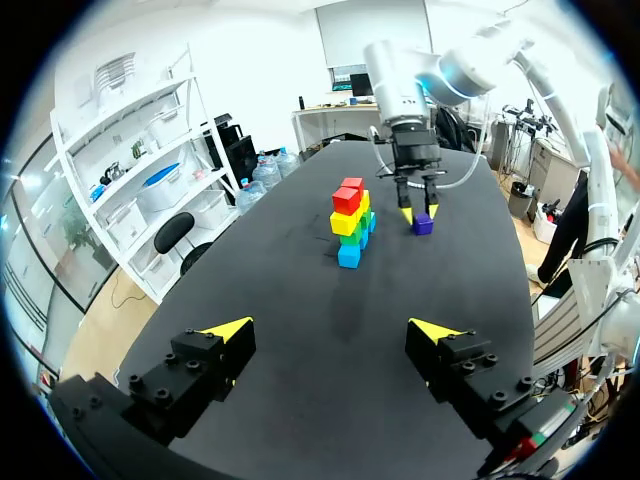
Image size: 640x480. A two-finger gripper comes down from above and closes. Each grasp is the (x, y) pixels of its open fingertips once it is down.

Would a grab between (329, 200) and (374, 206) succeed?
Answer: Yes

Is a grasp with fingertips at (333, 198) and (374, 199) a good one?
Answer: Yes

